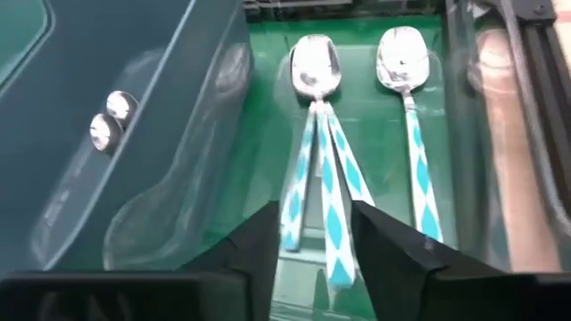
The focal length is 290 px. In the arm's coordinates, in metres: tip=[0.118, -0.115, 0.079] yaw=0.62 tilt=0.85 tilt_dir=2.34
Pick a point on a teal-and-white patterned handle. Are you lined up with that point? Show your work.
Teal-and-white patterned handle: pixel (340, 261)
Where the gripper would land if it went straight down: (326, 252)
Gap right in the picture ~ 0.008 m
Gap up in the picture ~ -0.006 m
Picture right, in the arm's axes = (cos(yaw), sin(yaw)) = (cos(0.62), sin(0.62)) = (0.814, 0.581)
Picture up, in the arm's axes = (-sin(yaw), cos(yaw)) = (-0.581, 0.814)
Move = gap right * picture right + gap up * picture up = 0.008 * (0.814, 0.581) + (-0.006) * (-0.581, 0.814) = (0.010, 0.000) m
Target = tip + move = (0.118, -0.115) + (0.010, 0.000) = (0.128, -0.115) m
Length of the move = sqrt(0.010**2 + 0.000**2) = 0.010 m
Lined up (within 0.02 m)? 0.010 < 0.02, so yes
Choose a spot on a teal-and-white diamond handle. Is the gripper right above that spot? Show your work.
Teal-and-white diamond handle: pixel (426, 219)
Where the gripper would land if it went straight down: (326, 252)
Gap right in the picture ~ 0.062 m
Gap up in the picture ~ 0.017 m
Picture right, in the arm's axes = (cos(yaw), sin(yaw)) = (cos(0.62), sin(0.62)) = (0.814, 0.581)
Picture up, in the arm's axes = (-sin(yaw), cos(yaw)) = (-0.581, 0.814)
Move = gap right * picture right + gap up * picture up = 0.062 * (0.814, 0.581) + 0.017 * (-0.581, 0.814) = (0.041, 0.050) m
Target = tip + move = (0.118, -0.115) + (0.041, 0.050) = (0.159, -0.065) m
Length of the move = sqrt(0.041**2 + 0.050**2) = 0.065 m
Lined up (within 0.02 m)? 0.065 >= 0.02, so no
